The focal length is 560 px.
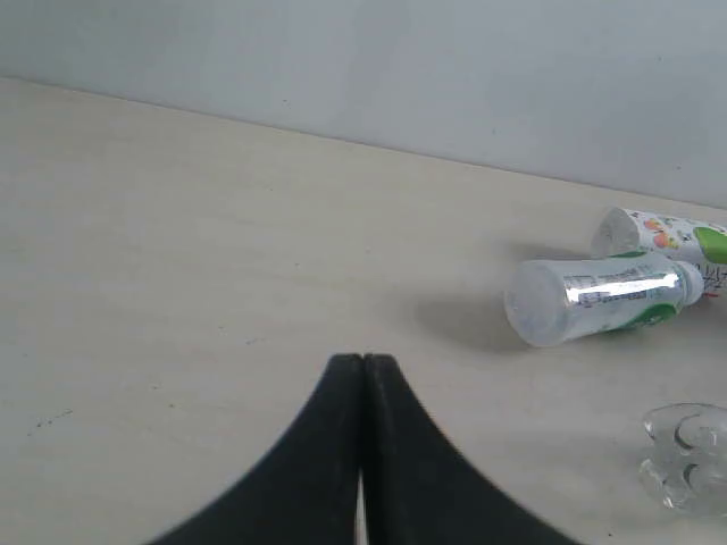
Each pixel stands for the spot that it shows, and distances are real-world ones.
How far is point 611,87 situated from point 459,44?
19.4 cm

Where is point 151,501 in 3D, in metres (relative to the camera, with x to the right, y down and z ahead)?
(-0.102, 0.124, 0.275)

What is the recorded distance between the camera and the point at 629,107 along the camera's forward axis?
2.221ft

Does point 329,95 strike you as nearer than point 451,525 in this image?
No

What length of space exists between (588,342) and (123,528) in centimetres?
34.4

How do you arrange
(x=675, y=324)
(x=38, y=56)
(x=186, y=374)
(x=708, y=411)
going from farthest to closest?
(x=38, y=56), (x=675, y=324), (x=708, y=411), (x=186, y=374)

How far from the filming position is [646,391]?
407 mm

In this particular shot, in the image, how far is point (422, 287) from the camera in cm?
45.8

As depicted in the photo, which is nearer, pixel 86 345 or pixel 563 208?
pixel 86 345

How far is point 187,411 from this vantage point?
32.0 centimetres

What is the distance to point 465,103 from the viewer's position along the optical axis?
2.161 feet

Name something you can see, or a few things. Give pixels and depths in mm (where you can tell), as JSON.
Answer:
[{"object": "green-white label bottle", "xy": [602, 298], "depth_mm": 403}, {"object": "fruit-print bottle", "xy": [665, 232], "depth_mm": 499}, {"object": "clear red-label bottle", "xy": [688, 452]}]

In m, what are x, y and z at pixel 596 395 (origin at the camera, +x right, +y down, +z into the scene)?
(0.164, 0.103, 0.393)

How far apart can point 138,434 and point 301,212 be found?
0.261 metres

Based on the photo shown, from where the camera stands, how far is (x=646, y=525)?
31.6 cm

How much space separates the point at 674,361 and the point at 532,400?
14.4cm

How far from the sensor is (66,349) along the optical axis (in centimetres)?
34.0

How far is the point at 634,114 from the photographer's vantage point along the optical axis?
2.238 feet
